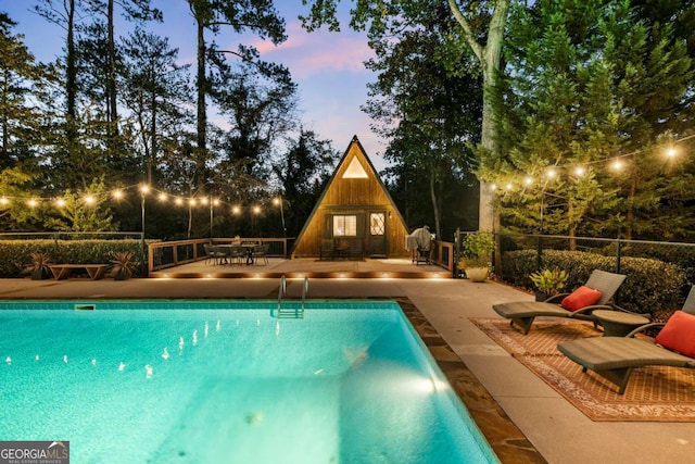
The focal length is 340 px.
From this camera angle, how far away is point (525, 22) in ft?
32.7

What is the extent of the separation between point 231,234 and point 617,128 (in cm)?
1722

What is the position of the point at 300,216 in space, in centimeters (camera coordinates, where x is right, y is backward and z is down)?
(-300, -2189, -97)

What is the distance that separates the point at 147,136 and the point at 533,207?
19459mm

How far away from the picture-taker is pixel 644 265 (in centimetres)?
555

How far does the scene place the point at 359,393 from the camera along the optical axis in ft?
13.5

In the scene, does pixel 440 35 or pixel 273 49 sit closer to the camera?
pixel 440 35

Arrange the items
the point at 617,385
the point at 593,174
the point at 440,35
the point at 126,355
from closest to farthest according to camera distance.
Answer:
the point at 617,385 < the point at 126,355 < the point at 593,174 < the point at 440,35

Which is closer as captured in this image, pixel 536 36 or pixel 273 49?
pixel 536 36

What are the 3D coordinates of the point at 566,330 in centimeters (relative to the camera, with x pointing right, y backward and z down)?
(315, -495, 142)

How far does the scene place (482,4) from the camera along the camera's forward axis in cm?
1227

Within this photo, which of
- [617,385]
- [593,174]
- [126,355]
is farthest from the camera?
[593,174]

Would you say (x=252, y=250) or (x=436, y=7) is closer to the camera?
(x=252, y=250)

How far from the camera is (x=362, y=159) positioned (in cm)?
1373

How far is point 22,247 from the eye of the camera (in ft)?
32.0

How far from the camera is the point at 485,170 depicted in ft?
32.4

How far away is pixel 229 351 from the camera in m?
5.36

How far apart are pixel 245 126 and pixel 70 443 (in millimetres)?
19649

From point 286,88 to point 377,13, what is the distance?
9532mm

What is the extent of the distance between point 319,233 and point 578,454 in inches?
475

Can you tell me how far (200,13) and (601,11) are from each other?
687 inches

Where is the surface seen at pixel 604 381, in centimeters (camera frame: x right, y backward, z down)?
(246, -330, 144)

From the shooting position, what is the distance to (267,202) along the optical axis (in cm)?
1903
